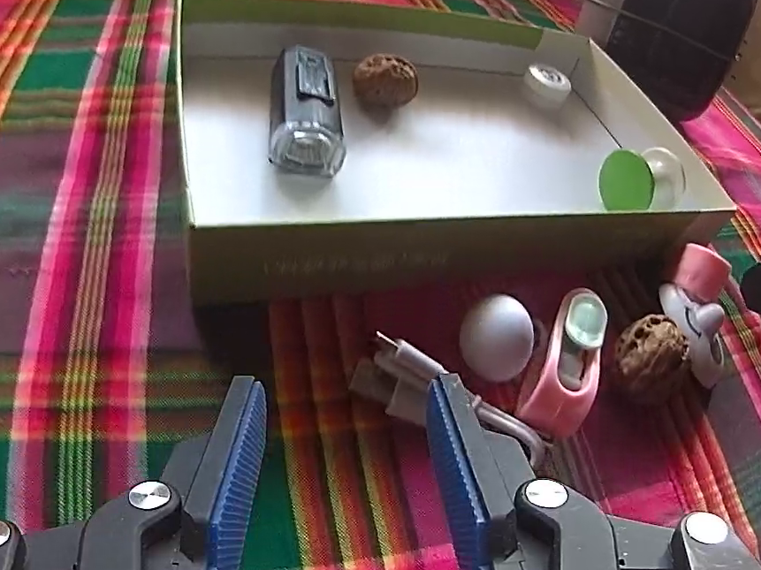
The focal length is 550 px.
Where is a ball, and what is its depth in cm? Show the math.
Position in the image: (496, 337)
Edges: (497, 294), (497, 383)
Span in pixels = 383 - 294 = 89 px
Real span ≈ 2.6 cm
Depth = focal length × real span / span in pixels = 550 × 2.6 / 89 = 16.1 cm
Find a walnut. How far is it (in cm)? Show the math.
Position in the image: (385, 82)
Edges: (353, 88), (418, 77)
Span in pixels = √((418 - 353)² + (88 - 77)²) = 66 px
Real span ≈ 3.0 cm
Depth = focal length × real span / span in pixels = 550 × 3.0 / 66 = 25.0 cm
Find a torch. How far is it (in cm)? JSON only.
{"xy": [306, 119], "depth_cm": 19.7}
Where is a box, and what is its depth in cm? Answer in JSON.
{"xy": [434, 234], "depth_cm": 16.0}
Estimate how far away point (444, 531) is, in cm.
13.1
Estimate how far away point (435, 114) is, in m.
0.255
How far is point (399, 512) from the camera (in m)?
0.132
